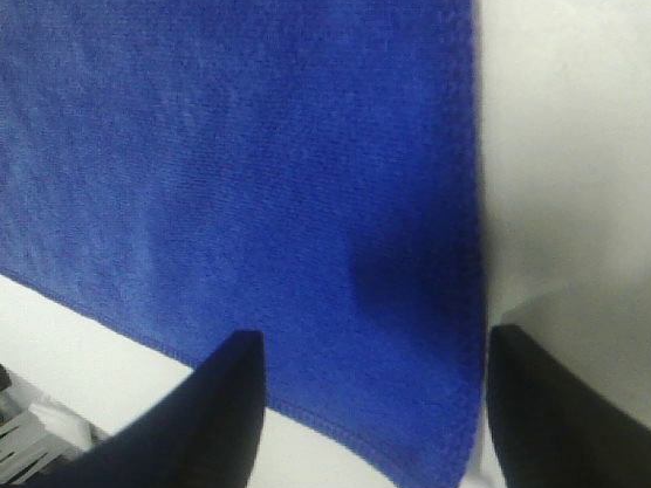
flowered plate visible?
no
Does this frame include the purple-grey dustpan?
no
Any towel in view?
yes
